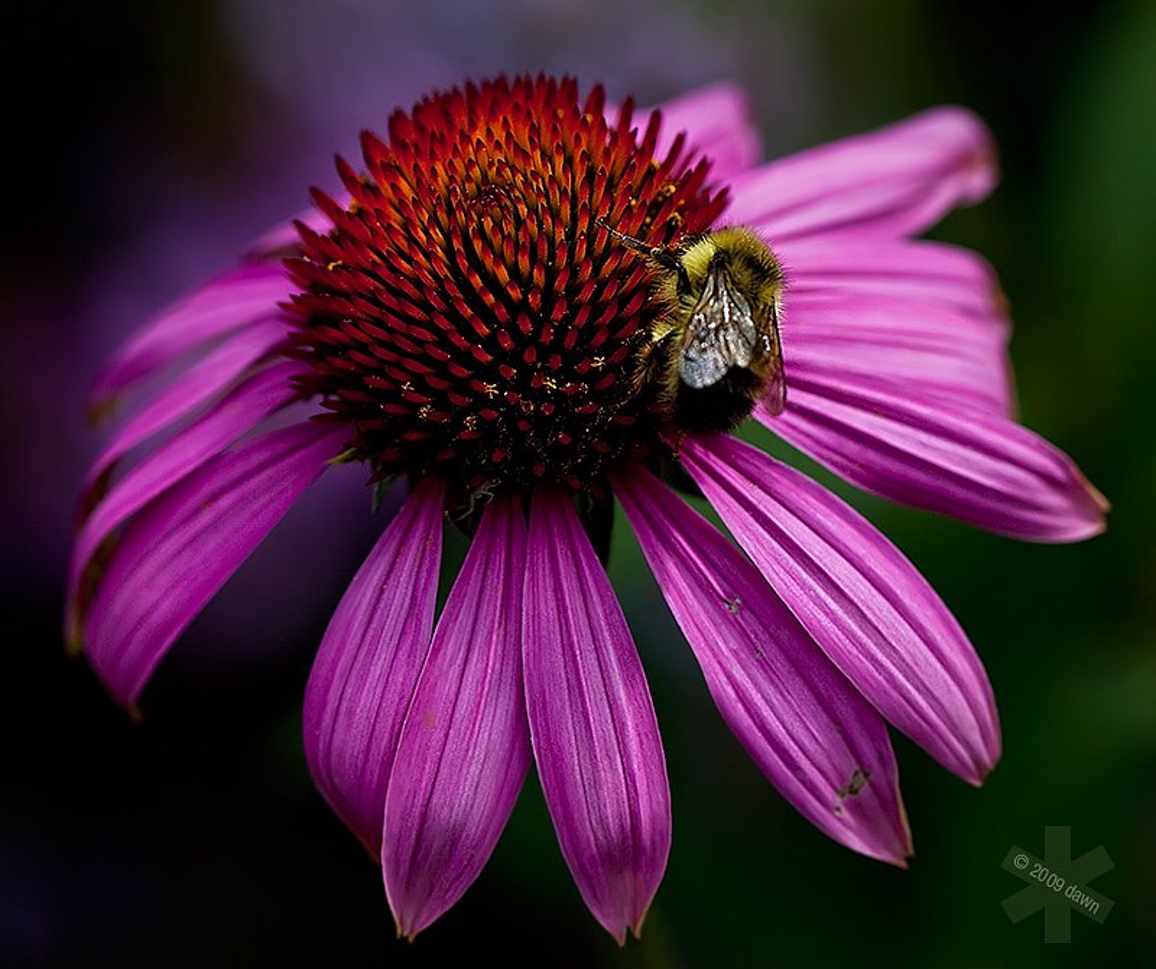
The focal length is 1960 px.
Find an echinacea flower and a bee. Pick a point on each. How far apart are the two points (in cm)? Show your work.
Echinacea flower: at (545, 446), depth ≈ 13.4 cm
Bee: at (714, 328), depth ≈ 12.7 cm
Gap in the image plane ≈ 1.3 cm
Depth gap = 13.4 − 12.7 = 0.7 cm
Distance = √(gap in the image plane² + depth gap²) = √(1.3² + 0.7²) = 1.5 cm
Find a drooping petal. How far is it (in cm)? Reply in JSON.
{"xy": [591, 722], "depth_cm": 12.5}
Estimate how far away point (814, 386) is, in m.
0.14
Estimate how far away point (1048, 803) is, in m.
0.17
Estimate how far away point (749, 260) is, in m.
0.13
